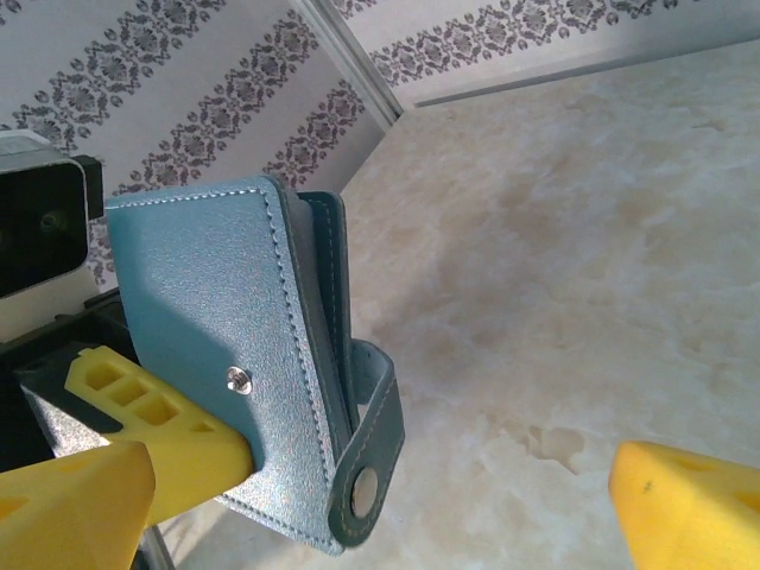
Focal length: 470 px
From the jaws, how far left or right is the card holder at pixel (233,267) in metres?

left 0.036

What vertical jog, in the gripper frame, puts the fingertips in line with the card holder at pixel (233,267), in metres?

up 0.028

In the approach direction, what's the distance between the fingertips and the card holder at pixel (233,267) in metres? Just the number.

0.036

